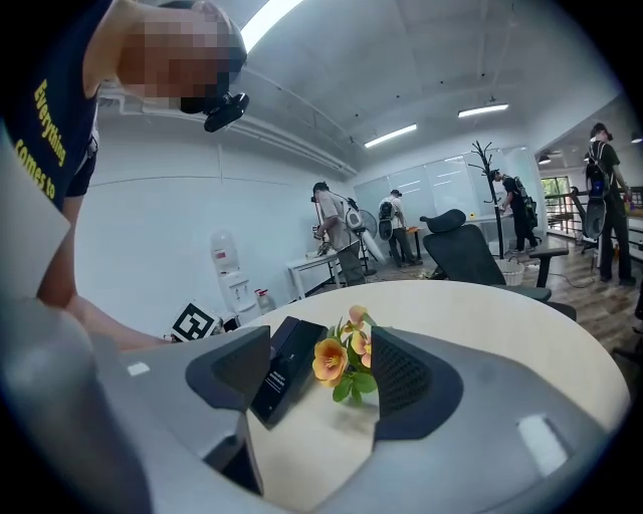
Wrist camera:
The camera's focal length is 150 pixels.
how far away is the surface at (372, 170) from the camera in this shot About 4.07 m
Determine whether the surface at (382, 309) is positioned farther from the camera than the surface at (292, 259). (yes/no) No
How far is the surface at (372, 170) to the surface at (267, 316)? About 4.79 m
Estimate how far from the lens the surface at (267, 316) is. About 0.58 m
Please report the distance between the lens and the surface at (392, 132). About 2.52 m
